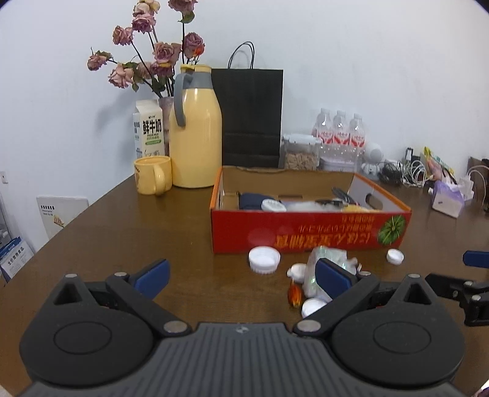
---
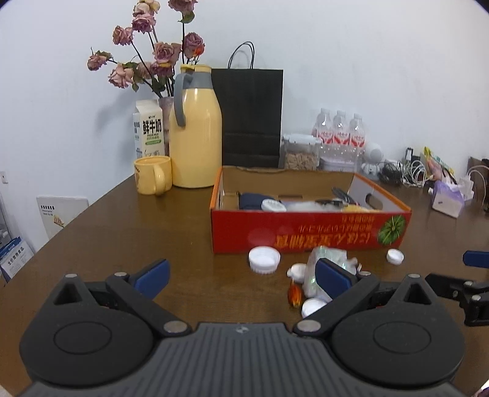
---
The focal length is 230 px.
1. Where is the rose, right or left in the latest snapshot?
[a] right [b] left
b
